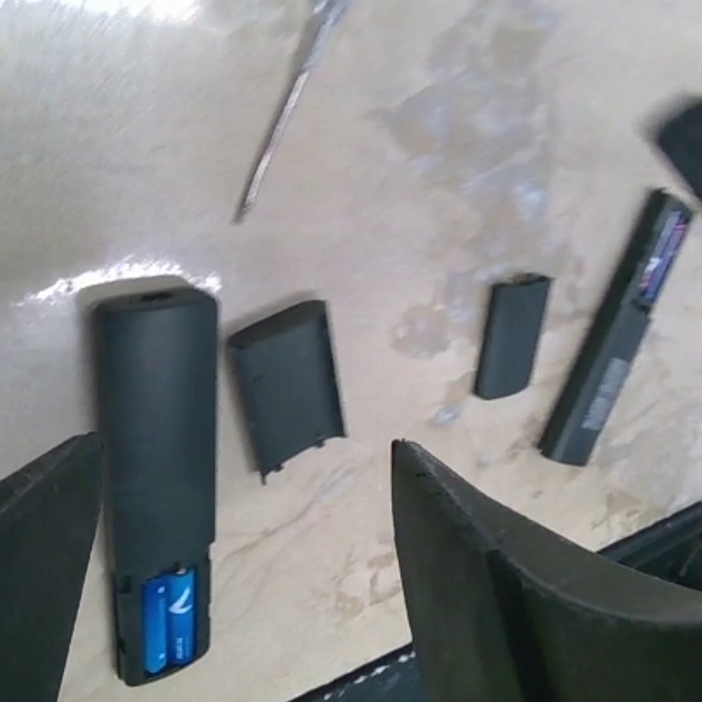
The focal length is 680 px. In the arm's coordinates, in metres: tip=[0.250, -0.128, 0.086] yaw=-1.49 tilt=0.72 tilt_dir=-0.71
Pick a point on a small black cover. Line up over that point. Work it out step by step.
Small black cover: pixel (283, 359)
Spot straight below the gripper: (137, 358)
Offset right in the picture ≈ 0.056 m
Offset up in the picture ≈ -0.015 m
Picture right, in the arm's axes = (cos(yaw), sin(yaw)) = (cos(-1.49), sin(-1.49)) = (0.081, -0.997)
Picture up, in the arm's axes = (-sin(yaw), cos(yaw)) = (0.997, 0.081)
Move = offset right × picture right + offset up × picture up = 0.056 × (0.081, -0.997) + (-0.015) × (0.997, 0.081) = (-0.010, -0.057) m
Target = tip + move = (0.250, -0.128) + (-0.010, -0.057) = (0.240, -0.185) m
Distance to move = √((-0.010)² + (-0.057)²) = 0.058 m
Already lined up (within 0.02 m)? 0.058 ≥ 0.02, so no
